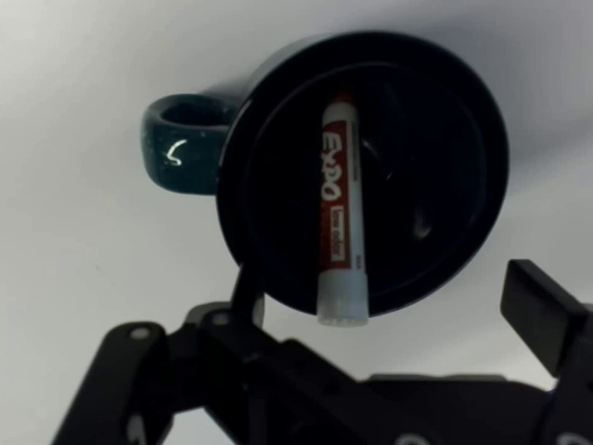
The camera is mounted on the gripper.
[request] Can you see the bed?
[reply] Nope
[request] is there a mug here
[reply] Yep
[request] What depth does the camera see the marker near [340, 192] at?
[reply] 16.9 cm
